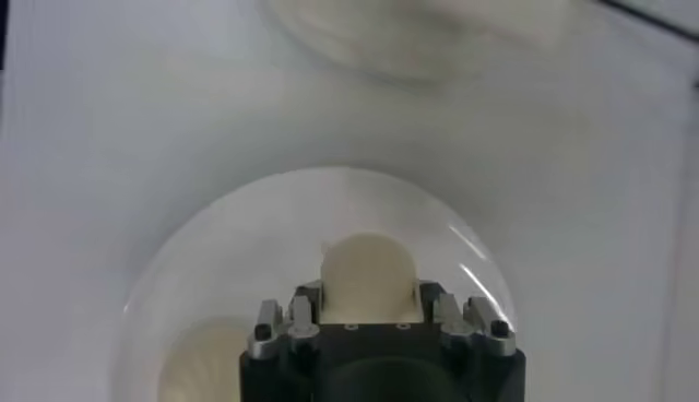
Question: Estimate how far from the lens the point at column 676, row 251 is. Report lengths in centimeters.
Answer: 35.6cm, roughly.

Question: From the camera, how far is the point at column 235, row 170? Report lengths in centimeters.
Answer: The point at column 235, row 170 sits about 28.0cm away.

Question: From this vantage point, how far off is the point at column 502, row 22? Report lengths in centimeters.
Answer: Roughly 31.5cm.

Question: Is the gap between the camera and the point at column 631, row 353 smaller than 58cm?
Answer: Yep

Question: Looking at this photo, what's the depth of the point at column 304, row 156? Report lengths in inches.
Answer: 11.4in.

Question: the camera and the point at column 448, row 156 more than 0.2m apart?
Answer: Yep

